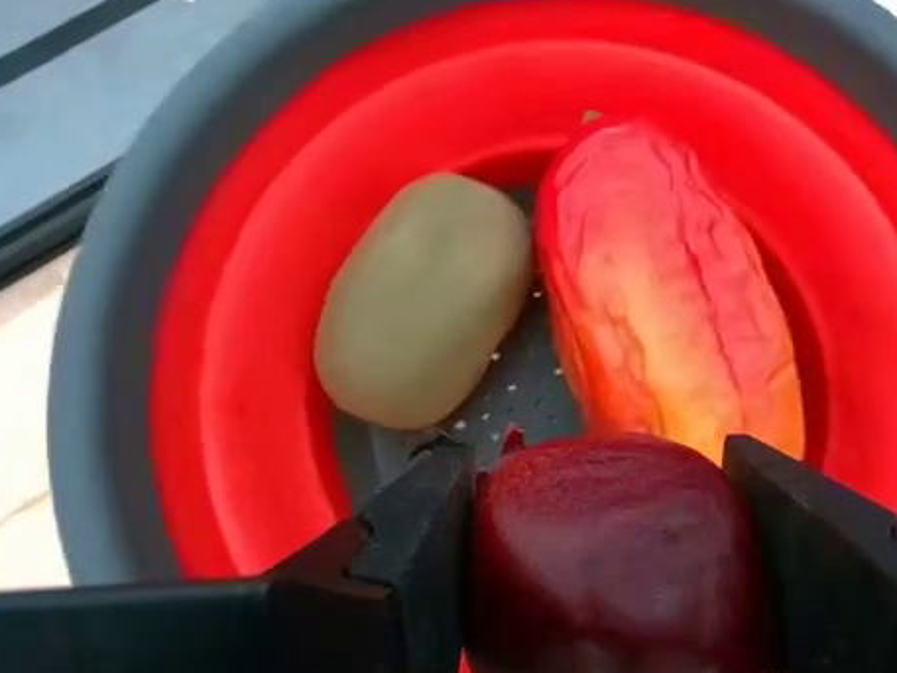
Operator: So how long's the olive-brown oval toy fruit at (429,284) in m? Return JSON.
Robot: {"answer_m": 0.067}
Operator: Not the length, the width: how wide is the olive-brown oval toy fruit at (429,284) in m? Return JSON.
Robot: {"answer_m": 0.043}
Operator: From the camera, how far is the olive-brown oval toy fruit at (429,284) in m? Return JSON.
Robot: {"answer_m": 0.156}
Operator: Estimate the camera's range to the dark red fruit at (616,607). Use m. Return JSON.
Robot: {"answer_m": 0.074}
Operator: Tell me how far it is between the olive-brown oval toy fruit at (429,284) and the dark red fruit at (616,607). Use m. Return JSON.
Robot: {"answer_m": 0.101}
